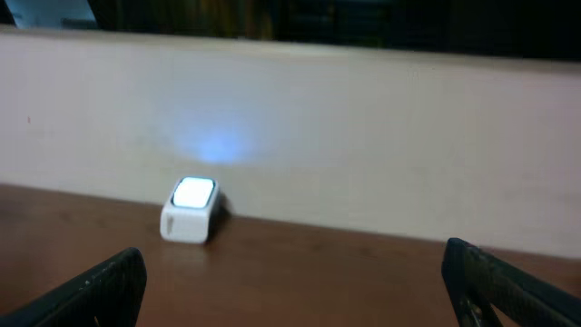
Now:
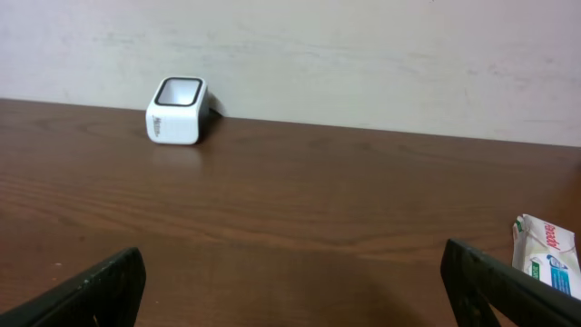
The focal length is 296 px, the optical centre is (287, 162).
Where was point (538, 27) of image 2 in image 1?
[514, 150]
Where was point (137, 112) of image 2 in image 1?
[152, 206]
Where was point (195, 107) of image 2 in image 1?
[207, 209]
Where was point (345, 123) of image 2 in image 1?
[346, 226]
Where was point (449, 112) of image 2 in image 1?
[445, 219]
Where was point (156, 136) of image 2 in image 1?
[168, 234]
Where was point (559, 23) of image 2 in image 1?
[531, 148]
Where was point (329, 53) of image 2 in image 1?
[331, 164]
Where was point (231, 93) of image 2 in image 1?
[240, 193]
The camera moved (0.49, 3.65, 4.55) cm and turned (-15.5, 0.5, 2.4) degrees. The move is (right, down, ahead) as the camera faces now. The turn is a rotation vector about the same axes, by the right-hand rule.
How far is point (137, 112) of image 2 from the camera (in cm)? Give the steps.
In image 1: (152, 206)
Lens distortion: small
With the camera's turn undone = (152, 206) rotated by (15.5, -0.5, -2.4) degrees = (150, 131)
Parallax in y = 131 - 112 = 19 px
Pixels from centre = 131 - 162 = -31 px
Depth = (focal length * move down - pixels from centre * move ahead) / parallax = (296 * 3.65 - (-31) * 4.55) / 19 = (1080.4 - (-141.05)) / 19 = 1221.45 / 19 = 64.3 cm
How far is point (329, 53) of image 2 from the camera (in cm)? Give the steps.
In image 1: (331, 164)
Lens distortion: small
With the camera's turn undone = (331, 164) rotated by (15.5, -0.5, -2.4) degrees = (328, 80)
Parallax in y = 80 - 53 = 27 px
Pixels from centre = 80 - 162 = -82 px
Depth = (focal length * move down - pixels from centre * move ahead) / parallax = (296 * 3.65 - (-82) * 4.55) / 27 = (1080.4 - (-373.1)) / 27 = 1453.5 / 27 = 53.8 cm
